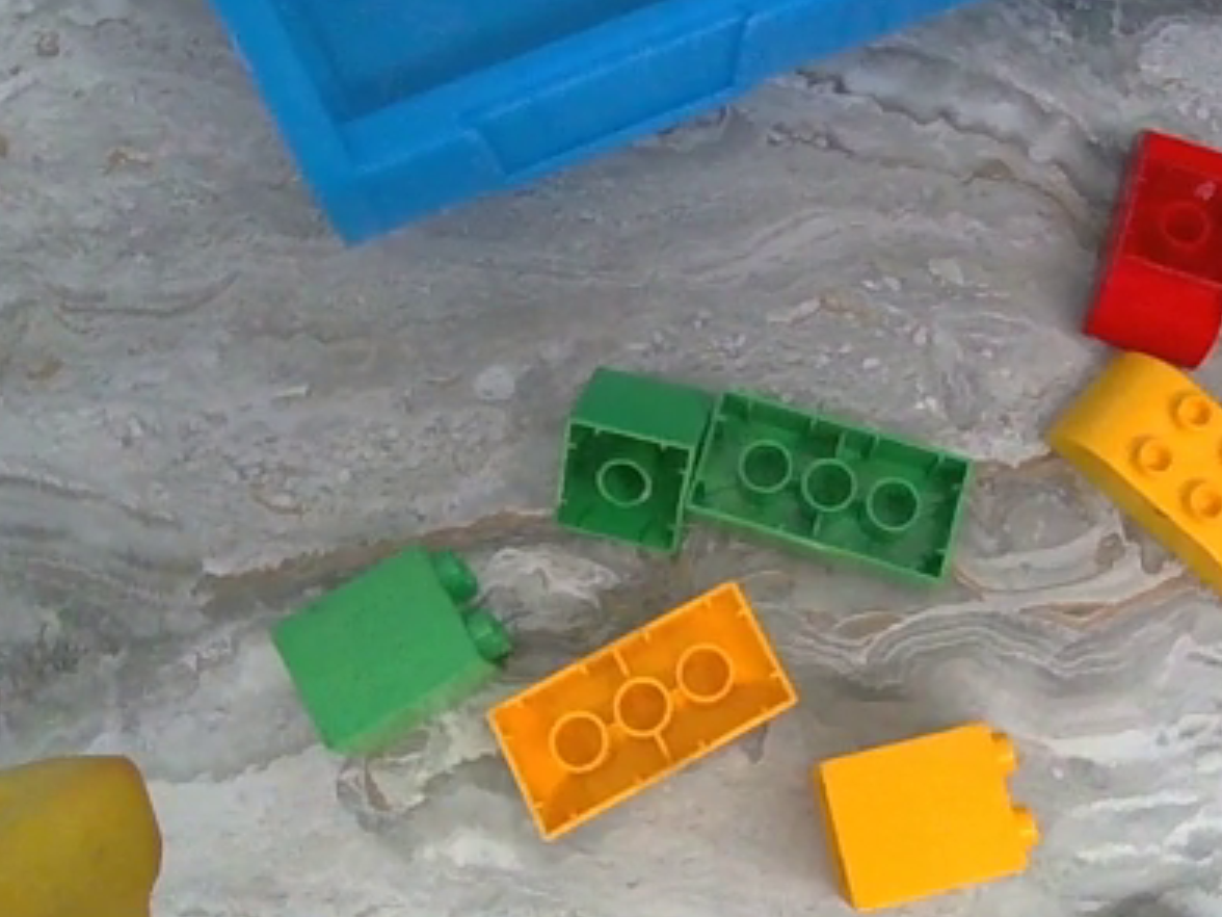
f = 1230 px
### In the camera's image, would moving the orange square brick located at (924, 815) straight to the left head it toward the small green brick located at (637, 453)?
yes

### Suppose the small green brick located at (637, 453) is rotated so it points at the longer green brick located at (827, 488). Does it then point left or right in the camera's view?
right

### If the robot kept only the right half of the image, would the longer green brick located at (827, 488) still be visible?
yes

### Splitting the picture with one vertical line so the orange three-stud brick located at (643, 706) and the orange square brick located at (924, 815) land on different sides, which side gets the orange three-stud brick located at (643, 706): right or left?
left

